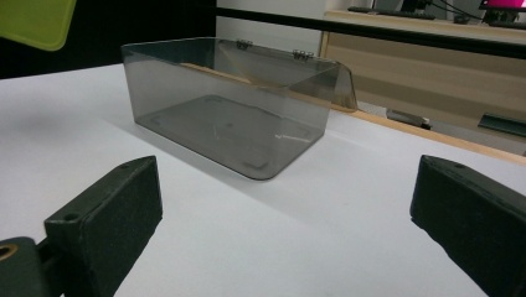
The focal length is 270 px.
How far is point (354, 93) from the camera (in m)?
0.425
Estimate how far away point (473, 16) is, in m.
1.387
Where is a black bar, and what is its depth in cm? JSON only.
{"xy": [449, 42], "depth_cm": 90.8}
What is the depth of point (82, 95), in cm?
43.6
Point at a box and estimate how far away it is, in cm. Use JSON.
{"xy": [235, 97], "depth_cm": 24.4}
